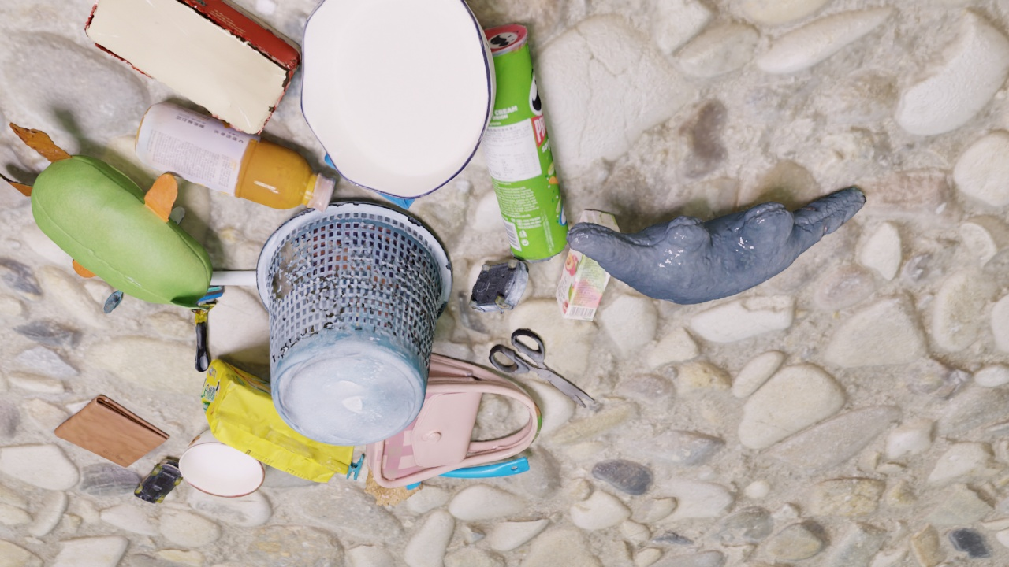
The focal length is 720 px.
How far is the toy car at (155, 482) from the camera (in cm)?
105.2
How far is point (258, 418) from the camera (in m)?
0.827
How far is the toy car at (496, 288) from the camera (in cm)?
81.6
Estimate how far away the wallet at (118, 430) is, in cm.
100.6
